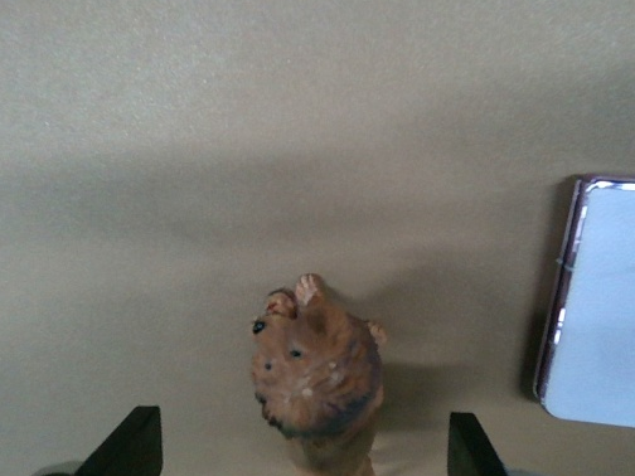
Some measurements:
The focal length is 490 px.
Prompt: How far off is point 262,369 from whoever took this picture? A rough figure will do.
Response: 12 centimetres

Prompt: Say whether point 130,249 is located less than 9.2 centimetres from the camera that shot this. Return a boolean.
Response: False

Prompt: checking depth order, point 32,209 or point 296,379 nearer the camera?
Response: Point 296,379

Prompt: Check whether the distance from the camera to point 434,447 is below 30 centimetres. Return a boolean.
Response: True

